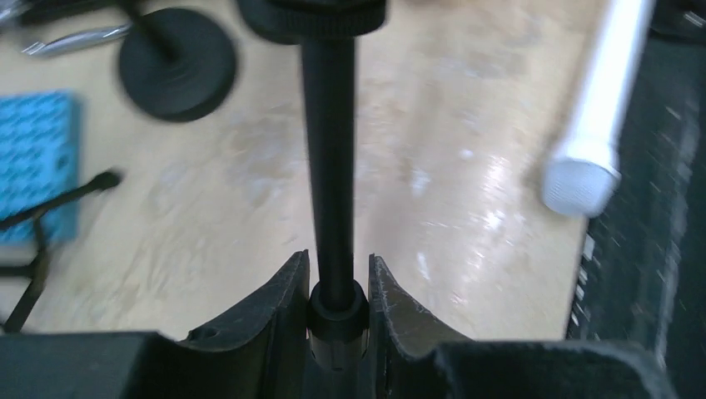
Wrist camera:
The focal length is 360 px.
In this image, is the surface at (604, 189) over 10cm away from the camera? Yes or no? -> Yes.
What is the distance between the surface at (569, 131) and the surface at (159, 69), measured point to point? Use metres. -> Close to 0.339m.
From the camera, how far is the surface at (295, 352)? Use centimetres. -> 9.9cm.
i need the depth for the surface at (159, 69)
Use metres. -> The surface at (159, 69) sits about 0.305m away.
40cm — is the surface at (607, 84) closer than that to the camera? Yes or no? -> Yes.
